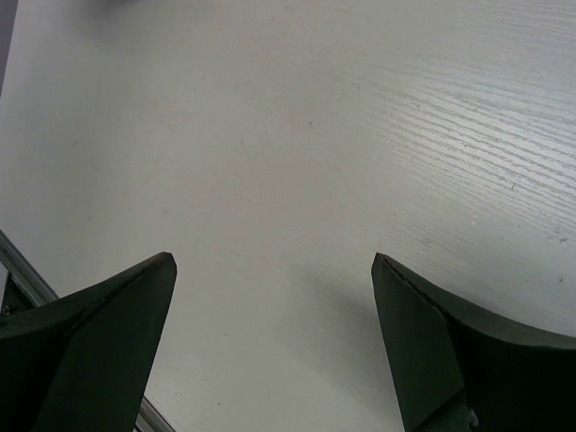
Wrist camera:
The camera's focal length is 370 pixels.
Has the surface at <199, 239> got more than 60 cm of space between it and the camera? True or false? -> False.
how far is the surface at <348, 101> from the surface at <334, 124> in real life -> Roughly 1.9 cm.
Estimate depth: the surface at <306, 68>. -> Roughly 30.0 cm.
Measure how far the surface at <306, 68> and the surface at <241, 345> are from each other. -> Roughly 24.8 cm.
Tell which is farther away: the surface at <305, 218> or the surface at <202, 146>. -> The surface at <202, 146>.
